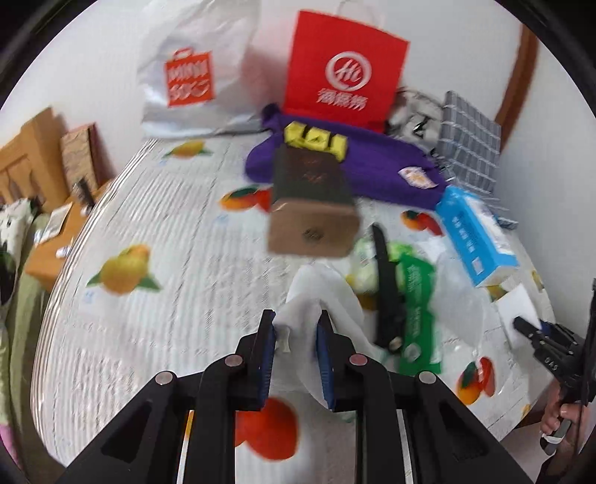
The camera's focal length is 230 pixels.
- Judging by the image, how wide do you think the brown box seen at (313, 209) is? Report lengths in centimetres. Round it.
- 7 cm
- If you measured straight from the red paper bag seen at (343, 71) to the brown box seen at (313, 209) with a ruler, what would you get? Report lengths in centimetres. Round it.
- 35 cm
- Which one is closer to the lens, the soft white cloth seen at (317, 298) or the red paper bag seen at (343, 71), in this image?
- the soft white cloth
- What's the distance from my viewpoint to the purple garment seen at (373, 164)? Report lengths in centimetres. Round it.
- 38 cm
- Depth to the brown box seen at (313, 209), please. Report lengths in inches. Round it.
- 7 in
